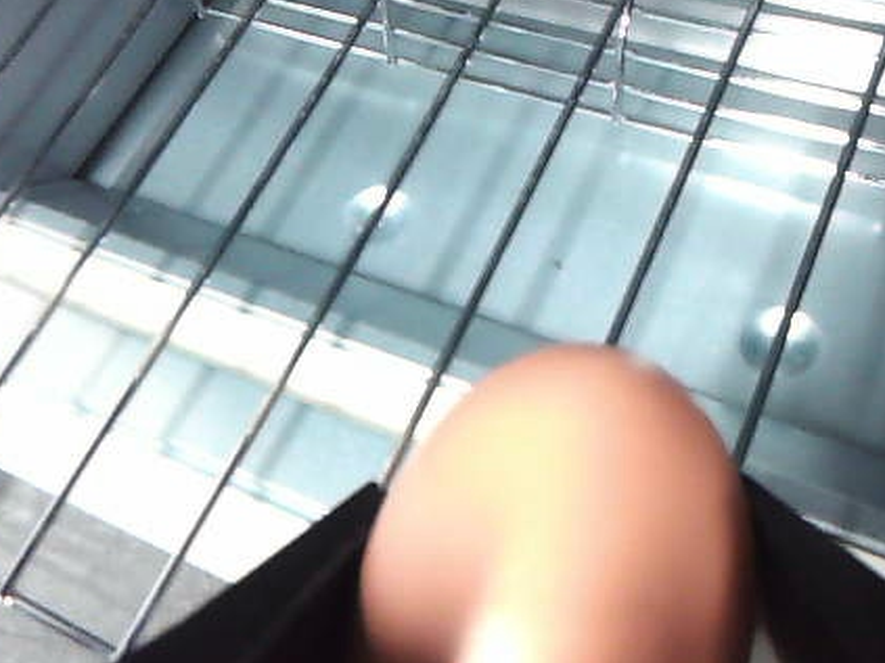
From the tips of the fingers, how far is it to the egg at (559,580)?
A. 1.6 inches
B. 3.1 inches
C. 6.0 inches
A. 1.6 inches
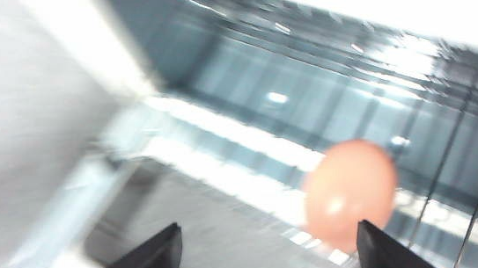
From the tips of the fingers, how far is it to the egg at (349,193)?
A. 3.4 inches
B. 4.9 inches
A. 3.4 inches
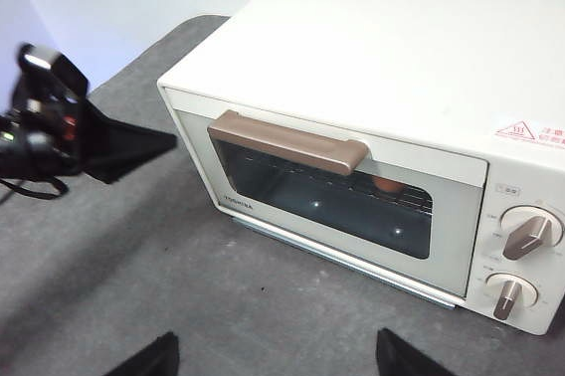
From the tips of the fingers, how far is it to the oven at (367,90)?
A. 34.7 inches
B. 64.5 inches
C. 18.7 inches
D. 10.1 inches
D. 10.1 inches
